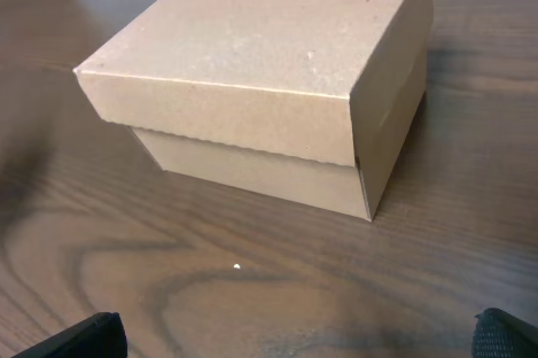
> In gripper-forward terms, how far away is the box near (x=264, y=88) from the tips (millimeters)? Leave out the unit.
111
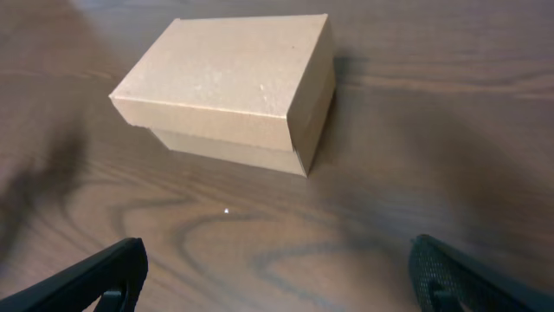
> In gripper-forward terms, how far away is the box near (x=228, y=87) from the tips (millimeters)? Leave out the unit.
176
